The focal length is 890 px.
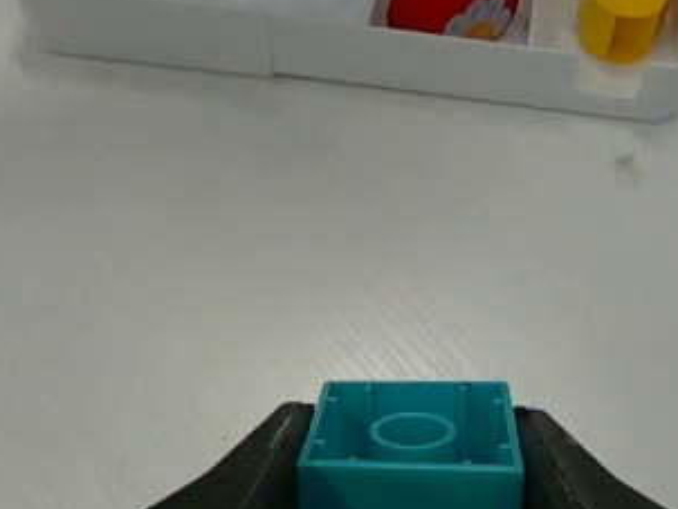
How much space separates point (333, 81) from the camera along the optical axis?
0.459 meters

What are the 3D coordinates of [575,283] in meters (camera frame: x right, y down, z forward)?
(0.104, 0.013, 0.380)

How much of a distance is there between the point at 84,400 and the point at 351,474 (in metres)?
0.256

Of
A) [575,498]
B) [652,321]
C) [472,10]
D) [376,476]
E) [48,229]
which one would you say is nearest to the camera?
[575,498]

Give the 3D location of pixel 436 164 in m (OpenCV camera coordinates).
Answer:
(0.047, -0.043, 0.424)

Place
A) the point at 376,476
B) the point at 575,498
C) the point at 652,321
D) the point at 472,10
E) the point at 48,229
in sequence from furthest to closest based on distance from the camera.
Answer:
the point at 472,10 → the point at 48,229 → the point at 652,321 → the point at 376,476 → the point at 575,498

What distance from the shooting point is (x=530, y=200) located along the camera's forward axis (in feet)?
1.342

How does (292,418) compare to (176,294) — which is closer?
(292,418)

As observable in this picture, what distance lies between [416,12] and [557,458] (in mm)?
355

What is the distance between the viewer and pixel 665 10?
45.4 cm

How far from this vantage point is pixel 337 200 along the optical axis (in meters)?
0.413

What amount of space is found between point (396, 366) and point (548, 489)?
25.8 centimetres

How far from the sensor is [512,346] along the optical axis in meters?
0.362

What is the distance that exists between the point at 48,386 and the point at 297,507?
260 millimetres

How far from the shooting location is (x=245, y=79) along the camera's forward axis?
46.2 centimetres

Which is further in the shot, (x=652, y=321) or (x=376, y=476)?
(x=652, y=321)

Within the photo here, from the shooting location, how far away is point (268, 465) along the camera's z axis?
0.113 metres

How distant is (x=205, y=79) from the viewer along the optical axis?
1.519ft

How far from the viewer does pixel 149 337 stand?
0.372m

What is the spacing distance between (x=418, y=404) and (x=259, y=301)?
239 millimetres

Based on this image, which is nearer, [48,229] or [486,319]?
[486,319]

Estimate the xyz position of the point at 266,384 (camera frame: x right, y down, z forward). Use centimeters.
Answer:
(-2.9, 5.2, 35.6)

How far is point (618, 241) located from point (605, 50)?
11.7 centimetres
